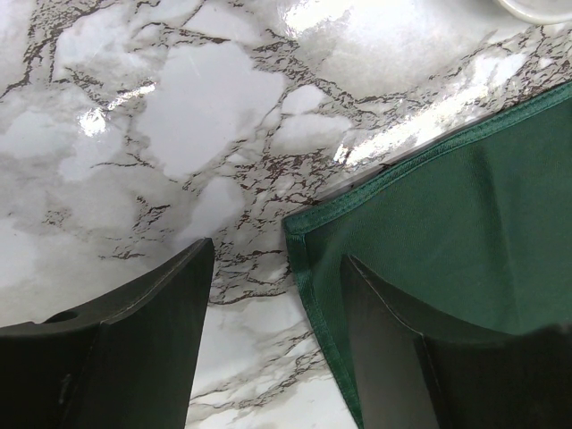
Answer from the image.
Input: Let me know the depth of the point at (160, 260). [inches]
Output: About 5.9 in from the camera.
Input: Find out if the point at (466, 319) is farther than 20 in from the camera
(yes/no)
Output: no
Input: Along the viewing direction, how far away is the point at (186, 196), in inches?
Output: Roughly 5.6 in from the viewpoint.
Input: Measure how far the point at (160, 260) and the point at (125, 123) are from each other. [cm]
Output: Straight line: 5.8 cm.
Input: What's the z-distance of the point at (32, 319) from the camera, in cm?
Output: The depth is 14.6 cm.
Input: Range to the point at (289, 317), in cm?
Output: 18.0 cm or so.
